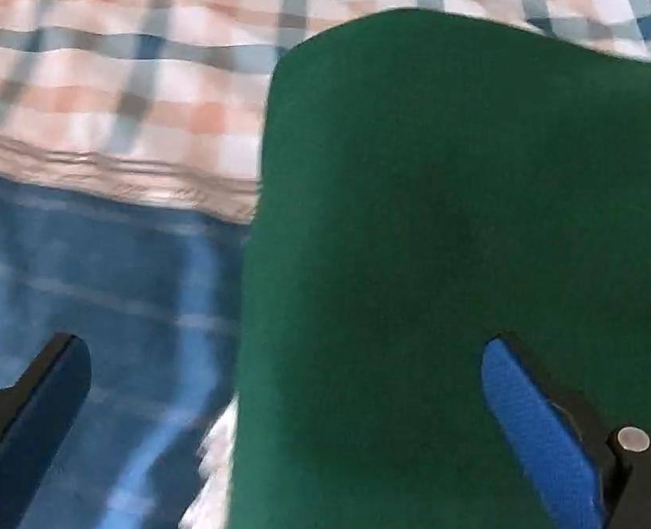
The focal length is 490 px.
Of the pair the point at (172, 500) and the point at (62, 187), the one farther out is the point at (62, 187).
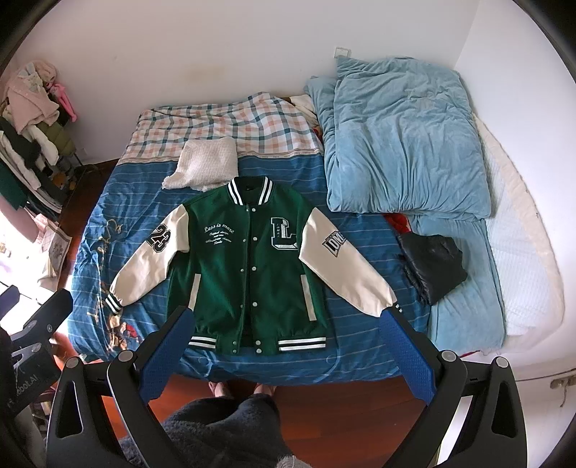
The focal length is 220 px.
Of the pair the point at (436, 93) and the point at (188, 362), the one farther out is the point at (436, 93).
